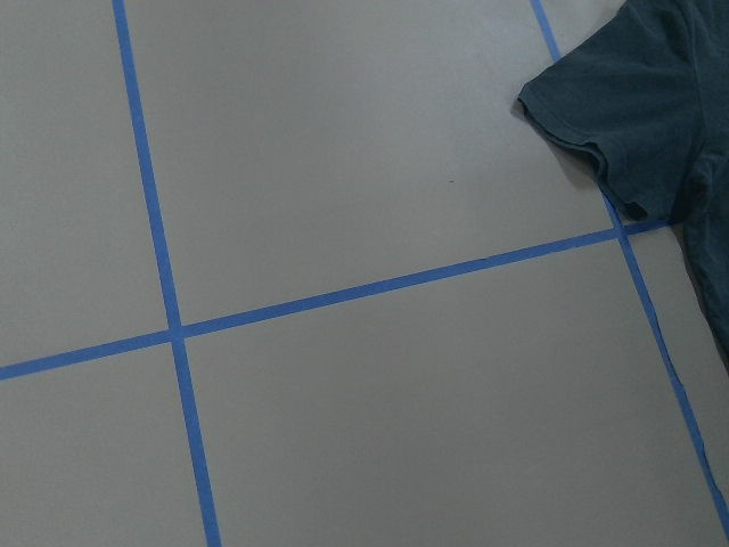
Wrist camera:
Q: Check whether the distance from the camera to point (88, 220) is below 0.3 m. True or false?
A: False
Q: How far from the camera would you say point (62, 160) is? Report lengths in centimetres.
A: Approximately 44.6 cm.
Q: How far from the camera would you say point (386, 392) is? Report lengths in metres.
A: 0.433 m, roughly.
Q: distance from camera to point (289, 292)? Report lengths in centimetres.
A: It's about 44.2 cm away.
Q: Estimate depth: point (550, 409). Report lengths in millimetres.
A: It's about 445 mm away.
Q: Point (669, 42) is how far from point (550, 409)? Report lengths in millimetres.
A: They're about 394 mm apart.
